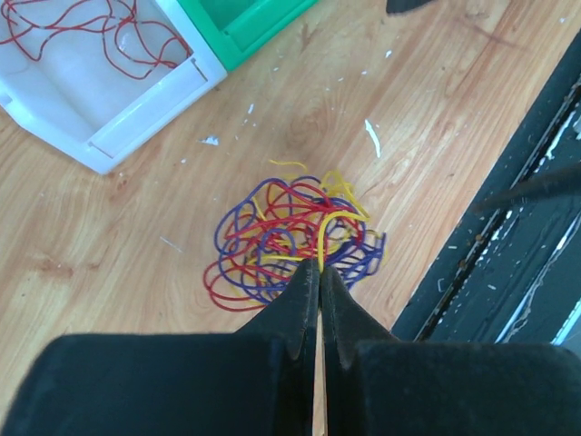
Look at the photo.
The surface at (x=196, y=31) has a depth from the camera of 0.26 m.
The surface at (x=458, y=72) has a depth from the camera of 0.33 m.
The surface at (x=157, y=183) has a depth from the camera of 0.33 m.
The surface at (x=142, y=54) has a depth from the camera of 0.32 m.
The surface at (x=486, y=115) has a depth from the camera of 0.34 m.
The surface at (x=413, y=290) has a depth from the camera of 0.36 m.
